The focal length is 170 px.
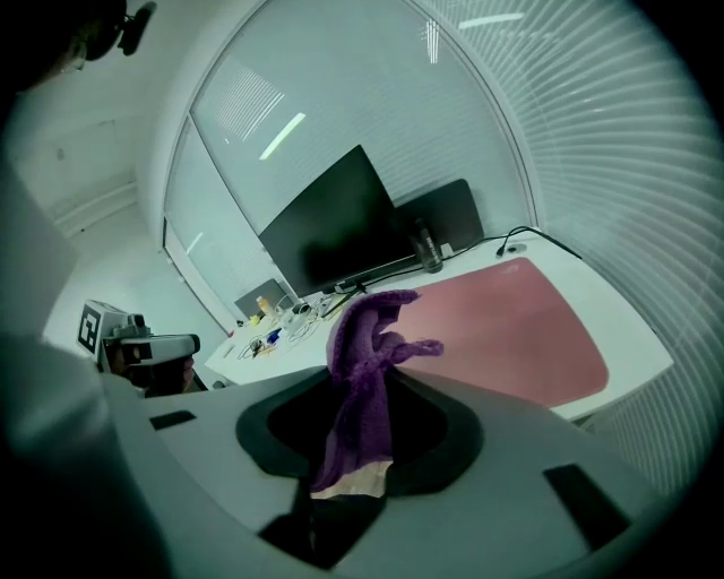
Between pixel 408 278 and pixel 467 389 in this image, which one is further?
pixel 408 278

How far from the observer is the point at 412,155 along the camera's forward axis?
1.668 feet

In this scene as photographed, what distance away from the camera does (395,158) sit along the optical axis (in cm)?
53.1

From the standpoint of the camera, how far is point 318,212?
532 mm

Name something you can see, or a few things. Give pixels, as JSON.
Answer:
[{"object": "cloth", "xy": [363, 385]}]

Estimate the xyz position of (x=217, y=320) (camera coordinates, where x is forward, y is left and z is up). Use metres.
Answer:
(2.112, 2.202, -0.544)

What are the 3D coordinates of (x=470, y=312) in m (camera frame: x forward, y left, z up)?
(0.354, -0.247, -0.064)

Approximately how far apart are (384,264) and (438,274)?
19.6 cm

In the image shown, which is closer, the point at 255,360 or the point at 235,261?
the point at 255,360

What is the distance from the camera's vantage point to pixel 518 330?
24.7 cm

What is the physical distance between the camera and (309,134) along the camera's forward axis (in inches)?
21.50

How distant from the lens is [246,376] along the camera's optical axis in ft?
2.09

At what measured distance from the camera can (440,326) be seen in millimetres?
371

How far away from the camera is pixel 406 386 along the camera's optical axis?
0.237ft

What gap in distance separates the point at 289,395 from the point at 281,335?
0.83 meters

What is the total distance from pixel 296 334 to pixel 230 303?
1296 millimetres

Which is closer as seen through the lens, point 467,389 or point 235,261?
point 467,389

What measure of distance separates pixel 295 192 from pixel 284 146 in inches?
8.70
